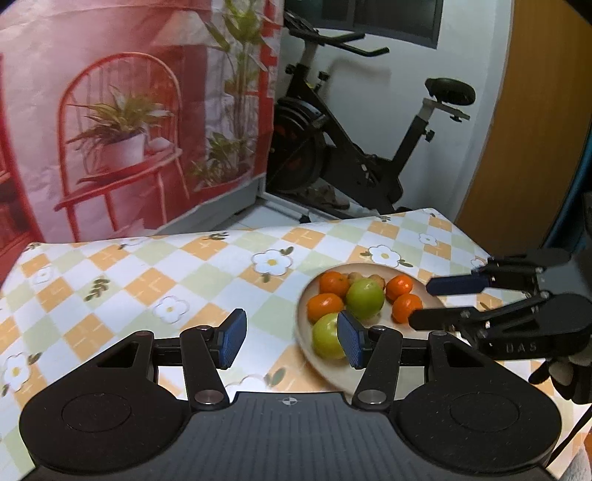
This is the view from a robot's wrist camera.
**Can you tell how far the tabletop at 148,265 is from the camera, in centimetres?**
35.7 centimetres.

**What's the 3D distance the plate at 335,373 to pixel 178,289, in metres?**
0.215 metres.

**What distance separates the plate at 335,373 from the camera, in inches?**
10.0 inches.

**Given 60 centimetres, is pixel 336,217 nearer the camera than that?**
No.

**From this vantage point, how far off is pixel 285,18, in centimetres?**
86.9 centimetres.

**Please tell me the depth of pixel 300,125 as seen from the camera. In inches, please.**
46.5 inches.

